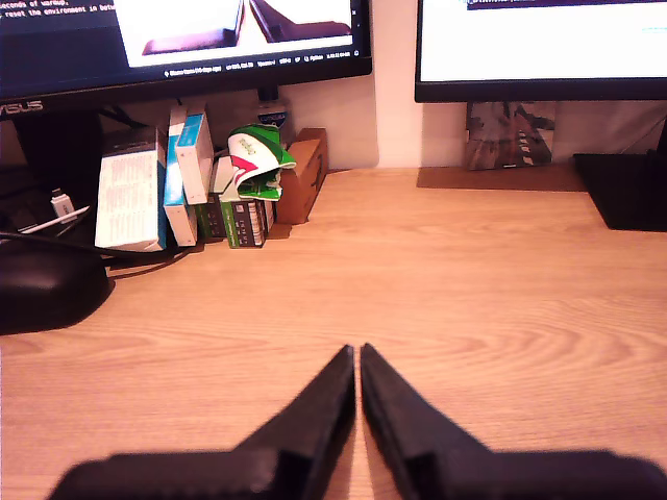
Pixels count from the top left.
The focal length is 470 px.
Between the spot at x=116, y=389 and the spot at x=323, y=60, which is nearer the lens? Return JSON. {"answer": "spot at x=116, y=389"}
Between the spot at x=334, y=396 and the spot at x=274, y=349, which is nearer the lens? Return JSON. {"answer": "spot at x=334, y=396"}
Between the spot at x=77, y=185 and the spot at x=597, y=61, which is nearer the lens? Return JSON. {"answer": "spot at x=597, y=61"}
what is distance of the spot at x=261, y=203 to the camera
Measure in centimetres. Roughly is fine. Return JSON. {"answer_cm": 44}
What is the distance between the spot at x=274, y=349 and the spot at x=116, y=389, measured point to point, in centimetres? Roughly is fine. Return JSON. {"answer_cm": 10}
